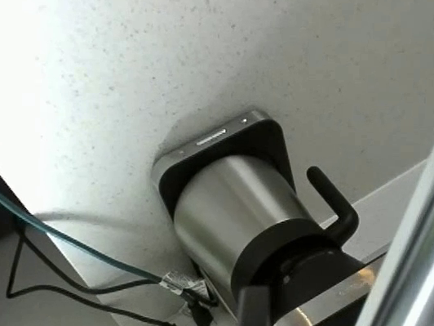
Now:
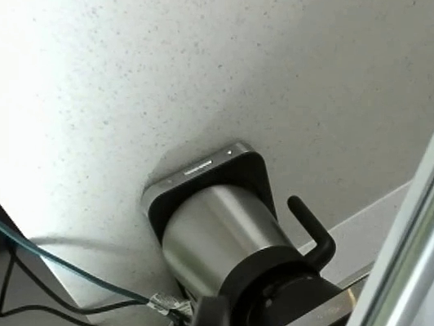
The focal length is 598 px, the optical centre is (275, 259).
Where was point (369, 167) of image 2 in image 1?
[394, 138]
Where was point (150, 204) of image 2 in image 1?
[161, 177]
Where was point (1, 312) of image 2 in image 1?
[10, 293]
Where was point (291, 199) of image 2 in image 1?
[311, 170]
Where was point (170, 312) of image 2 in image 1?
[184, 292]
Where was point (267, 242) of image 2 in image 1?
[284, 215]
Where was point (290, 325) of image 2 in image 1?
[309, 303]
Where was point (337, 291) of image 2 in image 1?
[360, 266]
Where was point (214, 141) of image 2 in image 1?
[229, 109]
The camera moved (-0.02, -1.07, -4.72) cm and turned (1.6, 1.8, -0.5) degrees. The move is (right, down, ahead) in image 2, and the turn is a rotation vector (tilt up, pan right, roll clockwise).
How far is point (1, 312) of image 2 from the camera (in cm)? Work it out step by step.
Same point in image 1: (10, 293)
Lens distortion: small
With the camera's turn undone = (10, 293) rotated by (-1.6, -1.8, 0.5) degrees = (-14, 308)
Parallax in x = -14 - 1 = -15 px
Pixels from centre = -14 - 275 = -289 px
Depth = (focal length × move right - pixels from centre × move ahead) / parallax = (598 × (-0.02) - (-289) × (-4.72)) / (-15) = (-11.96 - 1364.08) / (-15) = -1376.04 / (-15) = 91.7 cm
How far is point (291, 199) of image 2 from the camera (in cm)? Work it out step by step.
Same point in image 1: (311, 170)
Lens distortion: small
With the camera's turn undone = (311, 170) rotated by (-1.6, -1.8, 0.5) degrees = (293, 187)
Parallax in y = 187 - 199 = -12 px
Pixels from centre = 187 - 259 = -72 px
Depth = (focal length × move down - pixels from centre × move ahead) / parallax = (598 × (-1.07) - (-72) × (-4.72)) / (-12) = (-639.86 - 339.84) / (-12) = -979.7 / (-12) = 81.6 cm
